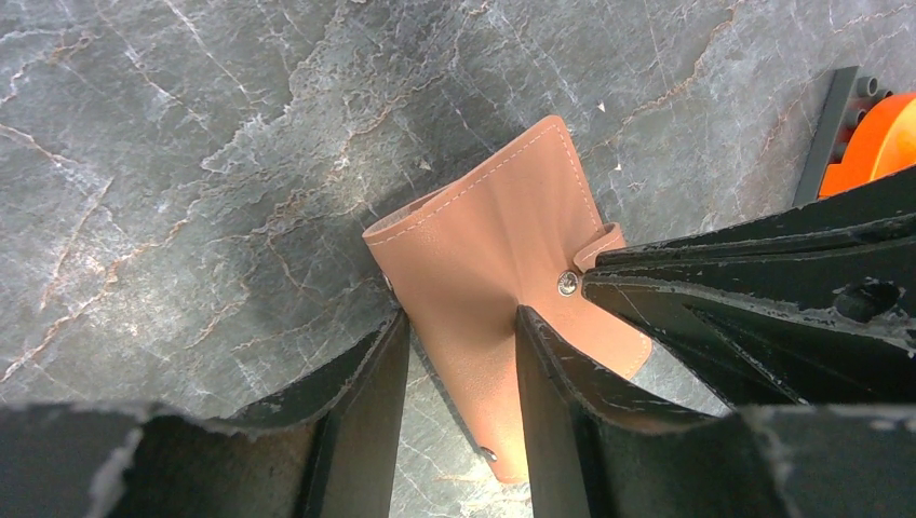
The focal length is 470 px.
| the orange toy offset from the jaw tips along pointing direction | 3.4 inches. |
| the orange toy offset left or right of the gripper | 7.3 inches right. |
